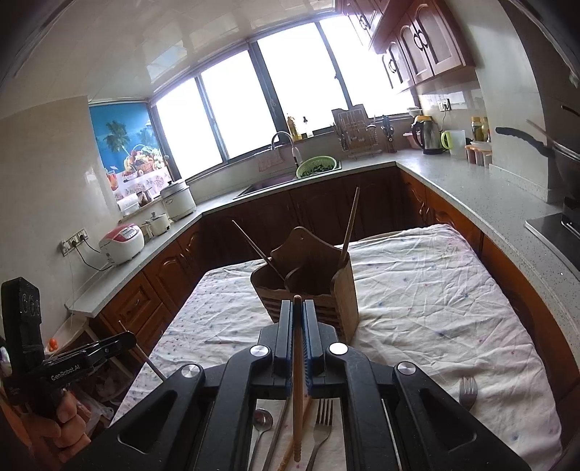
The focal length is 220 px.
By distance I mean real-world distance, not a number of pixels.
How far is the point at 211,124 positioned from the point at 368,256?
2.194 meters

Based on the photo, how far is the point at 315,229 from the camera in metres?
1.539

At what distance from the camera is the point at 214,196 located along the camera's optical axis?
2.173m

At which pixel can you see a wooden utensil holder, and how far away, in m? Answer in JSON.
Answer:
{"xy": [311, 286], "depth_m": 0.336}

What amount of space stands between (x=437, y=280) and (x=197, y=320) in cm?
56.5

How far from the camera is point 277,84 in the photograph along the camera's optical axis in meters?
1.702

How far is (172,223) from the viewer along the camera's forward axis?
1.651 m

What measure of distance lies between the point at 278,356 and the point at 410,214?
1.295m

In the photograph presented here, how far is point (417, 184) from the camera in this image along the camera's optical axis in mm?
922

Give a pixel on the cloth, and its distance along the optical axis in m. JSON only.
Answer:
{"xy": [435, 296], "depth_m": 0.350}

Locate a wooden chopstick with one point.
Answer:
[298, 380]

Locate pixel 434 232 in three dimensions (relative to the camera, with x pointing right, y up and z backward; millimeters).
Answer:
(375, 44, -516)

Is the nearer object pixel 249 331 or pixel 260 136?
pixel 249 331

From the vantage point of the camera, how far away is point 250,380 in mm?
63

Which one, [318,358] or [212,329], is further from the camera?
[212,329]

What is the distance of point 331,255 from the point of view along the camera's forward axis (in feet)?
1.083

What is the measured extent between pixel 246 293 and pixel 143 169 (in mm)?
2095

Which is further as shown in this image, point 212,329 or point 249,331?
point 212,329

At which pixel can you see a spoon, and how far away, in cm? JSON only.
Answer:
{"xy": [261, 420], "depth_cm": 24.2}

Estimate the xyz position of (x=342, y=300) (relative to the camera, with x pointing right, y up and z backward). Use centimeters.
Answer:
(6.7, -7.3, -30.3)

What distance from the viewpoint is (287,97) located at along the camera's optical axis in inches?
69.00
